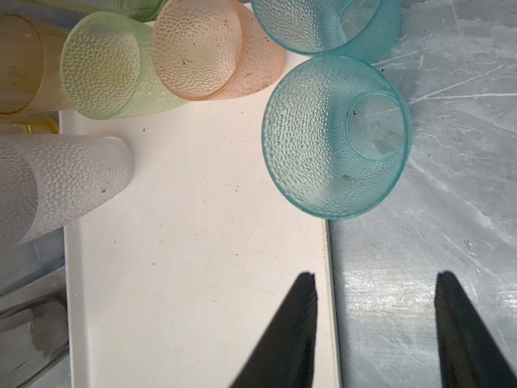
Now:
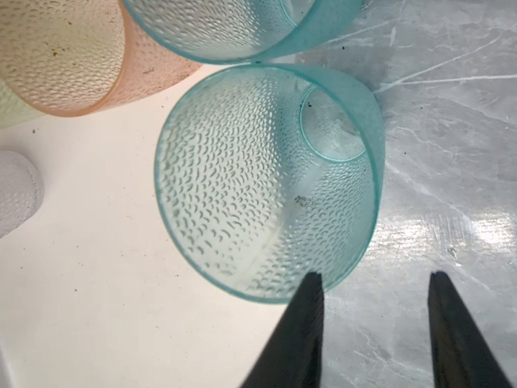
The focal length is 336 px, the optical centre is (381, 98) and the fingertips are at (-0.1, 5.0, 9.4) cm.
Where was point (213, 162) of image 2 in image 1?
[291, 133]
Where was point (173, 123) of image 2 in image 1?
[276, 93]
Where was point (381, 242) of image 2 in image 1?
[407, 232]
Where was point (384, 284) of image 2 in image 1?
[408, 271]
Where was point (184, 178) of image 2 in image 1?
[276, 135]
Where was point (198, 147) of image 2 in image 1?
[285, 118]
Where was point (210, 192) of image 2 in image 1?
[288, 151]
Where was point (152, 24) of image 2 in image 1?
[270, 31]
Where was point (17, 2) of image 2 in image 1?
[170, 26]
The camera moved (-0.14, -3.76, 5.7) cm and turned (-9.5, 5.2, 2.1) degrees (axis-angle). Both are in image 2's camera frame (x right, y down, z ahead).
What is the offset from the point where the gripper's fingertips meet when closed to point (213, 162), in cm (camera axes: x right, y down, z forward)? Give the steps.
Same point in image 1: (291, 133)
Lens distortion: small
With the camera's turn undone = (291, 133) rotated by (9.5, -5.2, -2.1) degrees = (258, 81)
Shift in y = 81 - 162 = -81 px
Pixels from centre = 81 - 98 = -17 px
Depth = (focal length * move down - pixels from centre * move ahead) / shift = (336 * (-3.76) - (-17) * 5.7) / (-81) = (-1263.36 - (-96.9)) / (-81) = -1166.46 / (-81) = 14.4 cm
Right of the camera = (x - centre x) * depth / focal length = (213 - 381) * 14.4 / 336 = -7.2 cm
Down from the camera = (y - centre y) * depth / focal length = (162 - 98) * 14.4 / 336 = 2.7 cm
From the fingertips = (right, down, depth) - fingertips = (-7.2, 2.7, 14.4) - (-0.1, 5.0, 9.4) = (-7.1, -2.3, 5.0) cm
Would closing now pinch that exact spot? no
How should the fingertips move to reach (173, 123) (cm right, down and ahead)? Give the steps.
Same point in image 1: (276, 93)
Lens distortion: small
With the camera's turn undone = (276, 93) rotated by (9.5, -5.2, -2.1) degrees = (238, 40)
Shift in y = 40 - 123 = -83 px
Pixels from centre = 40 - 98 = -58 px
Depth = (focal length * move down - pixels from centre * move ahead) / shift = (336 * (-3.76) - (-58) * 5.7) / (-83) = (-1263.36 - (-330.6)) / (-83) = -932.76 / (-83) = 11.2 cm
Right of the camera = (x - centre x) * depth / focal length = (173 - 381) * 11.2 / 336 = -6.9 cm
Down from the camera = (y - centre y) * depth / focal length = (123 - 98) * 11.2 / 336 = 0.8 cm
From the fingertips = (right, down, depth) - fingertips = (-6.9, 0.8, 11.2) - (-0.1, 5.0, 9.4) = (-6.8, -4.2, 1.8) cm
Would closing now pinch that exact spot? no
